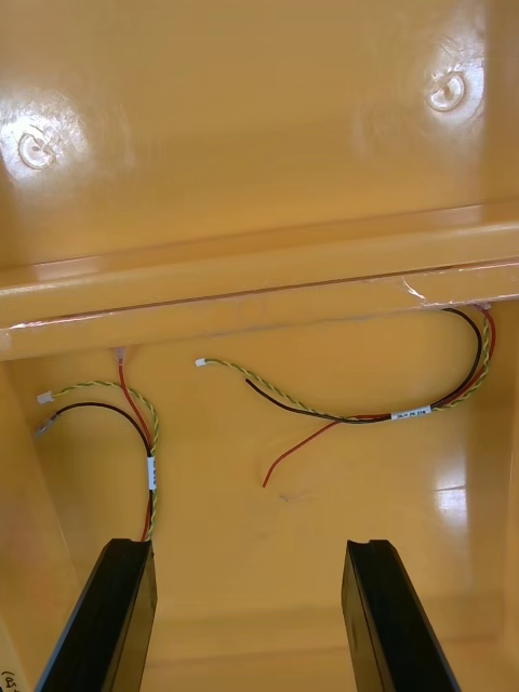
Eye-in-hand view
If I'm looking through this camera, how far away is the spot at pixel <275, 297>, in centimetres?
17.5
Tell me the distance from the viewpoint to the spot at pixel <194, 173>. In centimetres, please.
22.0
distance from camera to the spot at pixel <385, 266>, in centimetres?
17.2
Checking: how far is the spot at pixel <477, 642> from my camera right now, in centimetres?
31.2
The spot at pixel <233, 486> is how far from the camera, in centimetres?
27.6
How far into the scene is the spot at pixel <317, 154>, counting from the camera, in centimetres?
21.7
